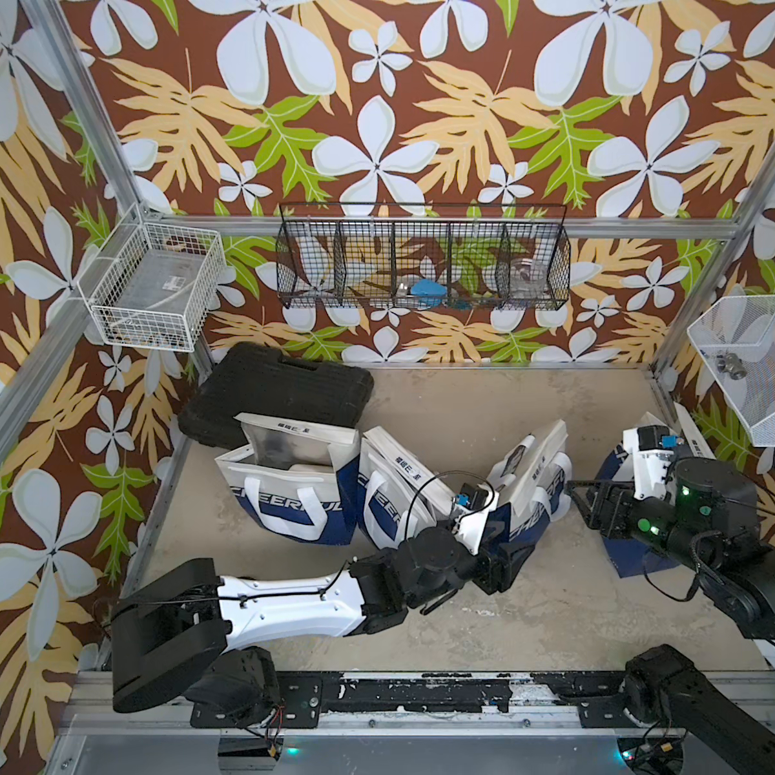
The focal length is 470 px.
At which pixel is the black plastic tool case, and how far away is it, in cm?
(250, 380), 112.2 cm
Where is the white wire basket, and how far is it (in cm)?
(152, 285), 86.4 cm
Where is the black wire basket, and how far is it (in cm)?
(367, 256), 99.6 cm
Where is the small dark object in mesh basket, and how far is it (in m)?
(730, 363), 0.864 m
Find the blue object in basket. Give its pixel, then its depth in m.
(427, 291), 0.961 m
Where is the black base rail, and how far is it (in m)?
(547, 699), 0.773 m
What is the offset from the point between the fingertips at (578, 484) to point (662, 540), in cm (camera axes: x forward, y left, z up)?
-12.9, -5.1, -4.6
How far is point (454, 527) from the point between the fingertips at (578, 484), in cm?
19.1
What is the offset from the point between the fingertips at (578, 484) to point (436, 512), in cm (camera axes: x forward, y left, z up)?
-0.8, 20.5, -3.8
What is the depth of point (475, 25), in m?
0.709
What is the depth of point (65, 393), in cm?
75.0
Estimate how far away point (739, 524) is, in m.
0.468
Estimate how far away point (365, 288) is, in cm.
111.4
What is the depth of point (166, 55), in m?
0.742
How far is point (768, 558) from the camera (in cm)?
46.1
